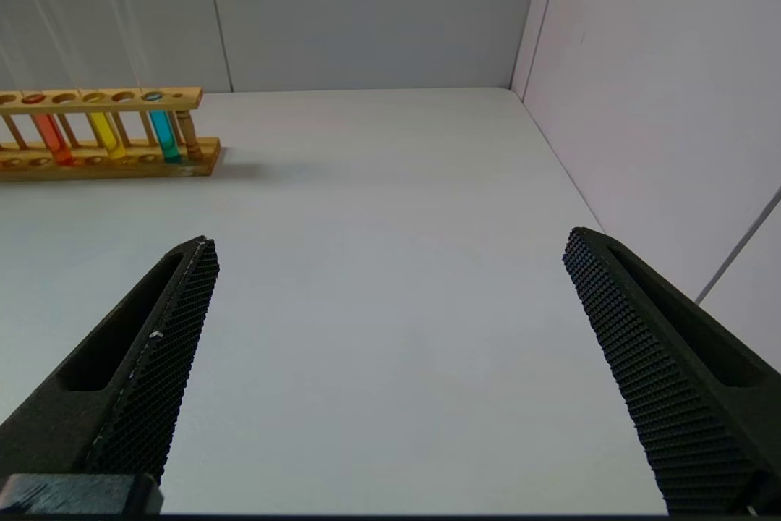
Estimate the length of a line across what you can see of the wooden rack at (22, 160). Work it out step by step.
Physical size ≈ 9.2 cm
Edges: (53, 90), (54, 179)
Size in pixels = sqrt((54 - 53)^2 + (179 - 90)^2) = 89 px
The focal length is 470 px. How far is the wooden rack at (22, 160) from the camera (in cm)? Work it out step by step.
Depth = focal length * physical size / size in pixels = 470 * 9.2 / 89 = 48.6 cm
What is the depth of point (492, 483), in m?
0.253
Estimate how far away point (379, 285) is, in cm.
38.8
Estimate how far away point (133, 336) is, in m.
0.087
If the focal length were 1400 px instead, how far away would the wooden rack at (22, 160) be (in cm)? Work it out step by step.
Depth = focal length * physical size / size in pixels = 1400 * 9.2 / 89 = 144.7 cm
